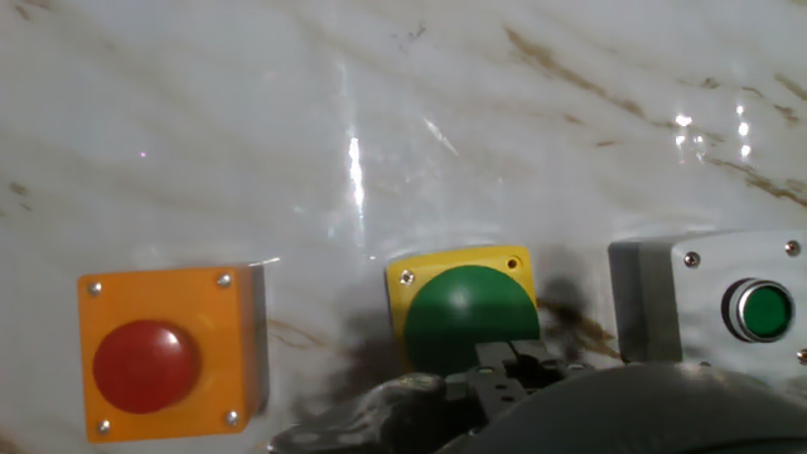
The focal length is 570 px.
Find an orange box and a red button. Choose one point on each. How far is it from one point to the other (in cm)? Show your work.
Orange box: at (199, 298), depth ≈ 26.5 cm
Red button: at (146, 355), depth ≈ 24.3 cm
Gap across the image ≈ 2.6 cm
Depth gap = 26.5 − 24.3 = 2.2 cm
Distance = √(gap across the image² + depth gap²) = √(2.6² + 2.2²) = 3.4 cm
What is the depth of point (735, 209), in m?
0.35
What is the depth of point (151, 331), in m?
0.24
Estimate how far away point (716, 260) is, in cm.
27.5
